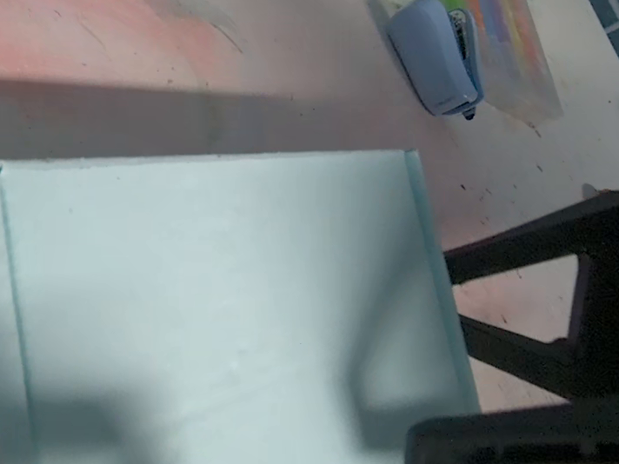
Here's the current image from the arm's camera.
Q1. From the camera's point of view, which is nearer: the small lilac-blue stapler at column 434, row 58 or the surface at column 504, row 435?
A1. the surface at column 504, row 435

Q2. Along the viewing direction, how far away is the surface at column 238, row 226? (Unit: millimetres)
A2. 139 millimetres

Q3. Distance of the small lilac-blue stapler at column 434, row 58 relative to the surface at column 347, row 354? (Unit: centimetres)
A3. 22.9 centimetres

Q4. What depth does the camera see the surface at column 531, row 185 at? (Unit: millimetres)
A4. 435 millimetres

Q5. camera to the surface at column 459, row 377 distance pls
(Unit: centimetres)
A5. 19.8 centimetres

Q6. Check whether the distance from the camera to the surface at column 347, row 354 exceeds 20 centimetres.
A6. no

